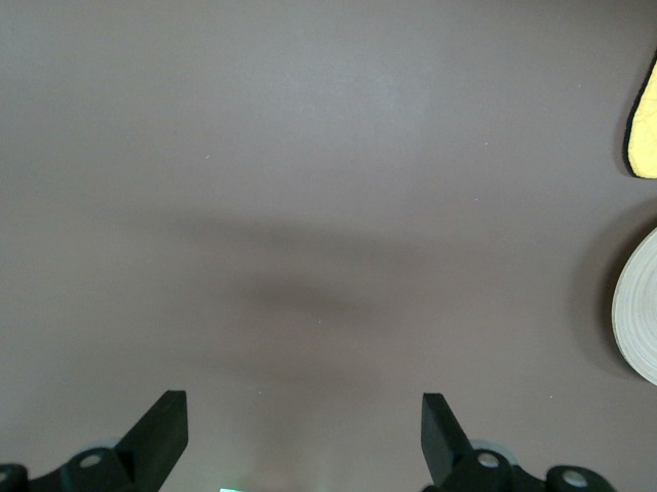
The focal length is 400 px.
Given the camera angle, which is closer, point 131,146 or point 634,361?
point 131,146

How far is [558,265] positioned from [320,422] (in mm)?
429

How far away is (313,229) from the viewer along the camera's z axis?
1.798ft

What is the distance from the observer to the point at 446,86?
1.668 feet

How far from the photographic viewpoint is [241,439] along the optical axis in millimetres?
628

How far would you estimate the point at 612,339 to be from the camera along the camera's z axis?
0.598m

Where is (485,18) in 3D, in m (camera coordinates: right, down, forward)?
(0.190, -0.288, 0.489)

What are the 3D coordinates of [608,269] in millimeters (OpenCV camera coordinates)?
(401, 27, 572)

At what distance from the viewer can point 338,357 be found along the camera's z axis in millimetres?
596

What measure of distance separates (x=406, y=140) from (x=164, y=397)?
45.9 cm

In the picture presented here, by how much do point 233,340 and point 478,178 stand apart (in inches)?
16.43

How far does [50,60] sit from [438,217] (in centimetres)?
53.7

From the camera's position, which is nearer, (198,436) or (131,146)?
(131,146)

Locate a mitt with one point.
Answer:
(645,118)

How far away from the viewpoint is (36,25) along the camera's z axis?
0.482 meters

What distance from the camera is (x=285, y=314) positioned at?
0.577 metres

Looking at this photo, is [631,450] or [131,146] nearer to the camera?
[131,146]

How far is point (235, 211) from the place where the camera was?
1.774ft
